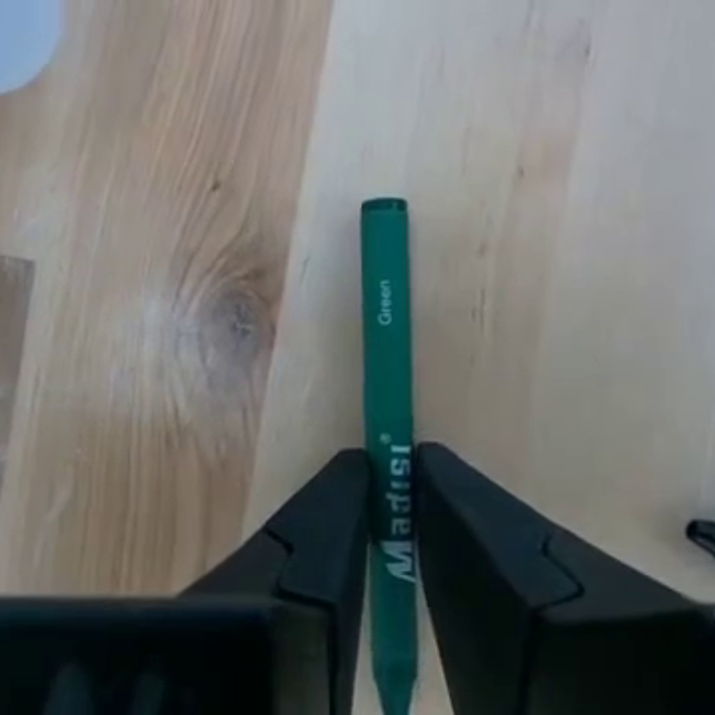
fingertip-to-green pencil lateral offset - left 2 mm
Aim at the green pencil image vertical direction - up
